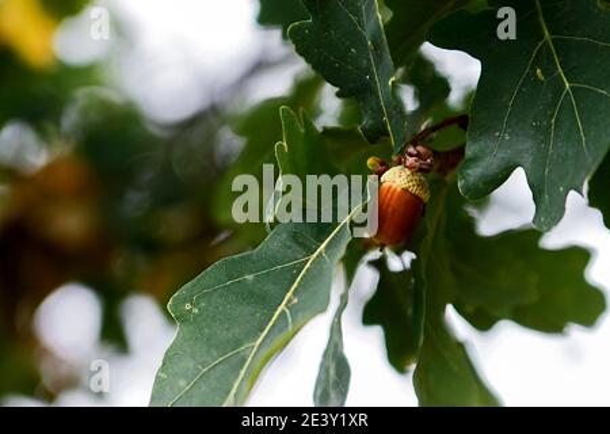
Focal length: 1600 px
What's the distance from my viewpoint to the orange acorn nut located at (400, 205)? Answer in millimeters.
455 mm
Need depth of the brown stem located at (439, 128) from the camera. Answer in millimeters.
464 mm
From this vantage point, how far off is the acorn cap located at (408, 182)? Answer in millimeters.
453 mm
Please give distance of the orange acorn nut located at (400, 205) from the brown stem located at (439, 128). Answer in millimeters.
27 mm
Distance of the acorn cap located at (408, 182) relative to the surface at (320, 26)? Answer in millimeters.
51 mm
